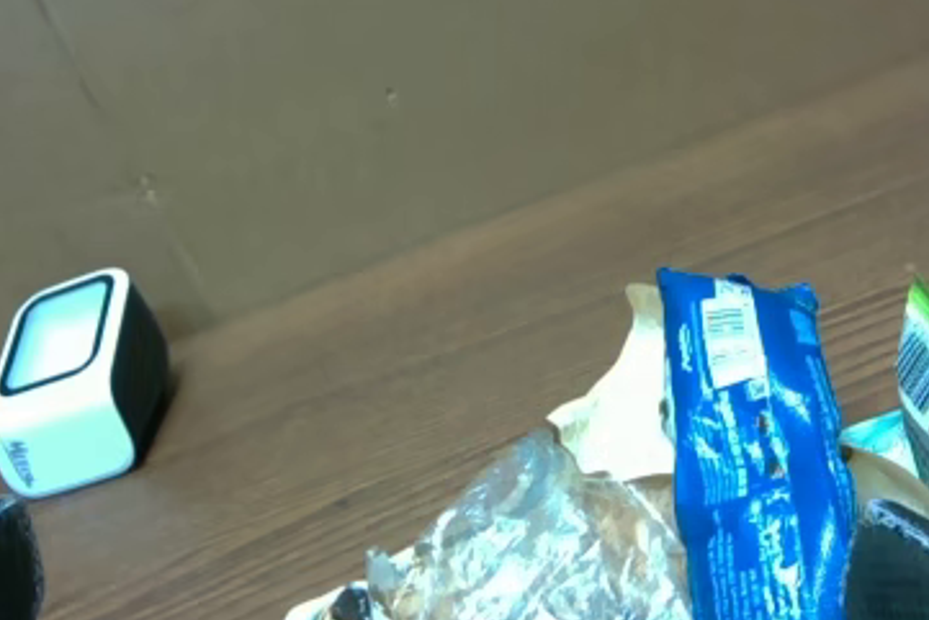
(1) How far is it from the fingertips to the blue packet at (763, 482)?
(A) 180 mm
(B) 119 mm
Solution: A
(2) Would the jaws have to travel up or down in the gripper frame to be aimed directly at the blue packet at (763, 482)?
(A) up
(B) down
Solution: B
